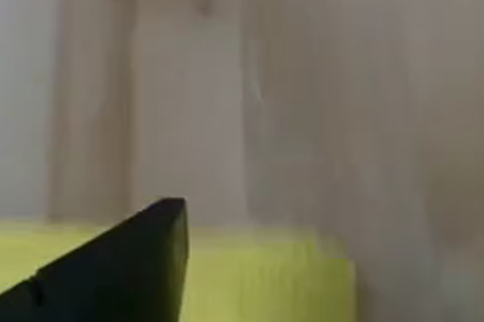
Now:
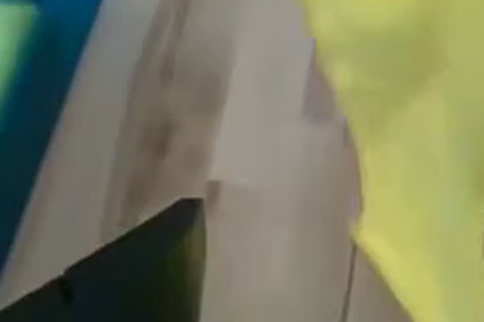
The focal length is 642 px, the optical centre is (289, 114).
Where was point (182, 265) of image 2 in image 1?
on the gripper
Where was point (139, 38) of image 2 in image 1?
out of view
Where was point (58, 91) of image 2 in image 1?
out of view
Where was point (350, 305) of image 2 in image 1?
out of view
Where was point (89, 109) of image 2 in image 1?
out of view
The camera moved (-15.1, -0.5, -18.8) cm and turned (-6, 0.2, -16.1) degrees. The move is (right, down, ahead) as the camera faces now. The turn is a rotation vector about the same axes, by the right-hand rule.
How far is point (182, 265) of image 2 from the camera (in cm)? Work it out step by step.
Match in image 1: it moves with the camera, so can't triangulate
Estimated depth ≈ 8.9 cm
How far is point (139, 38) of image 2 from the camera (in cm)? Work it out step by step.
Match in image 1: out of view, so can't triangulate
Estimated depth ≈ 39.2 cm
